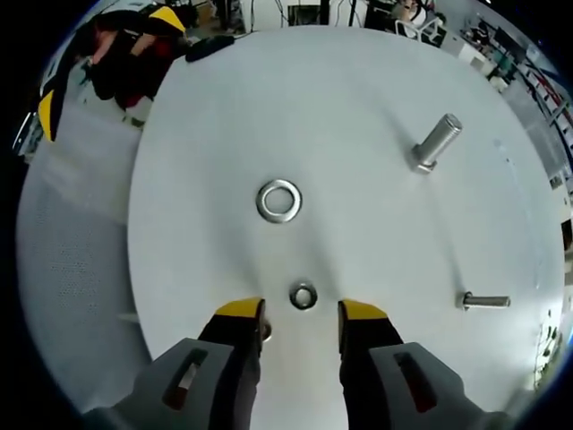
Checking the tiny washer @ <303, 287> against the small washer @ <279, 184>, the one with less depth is the tiny washer.
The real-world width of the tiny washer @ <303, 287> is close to 0.7 in.
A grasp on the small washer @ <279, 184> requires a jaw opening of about 1.4 in.
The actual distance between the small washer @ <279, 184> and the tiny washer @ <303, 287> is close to 3.1 in.
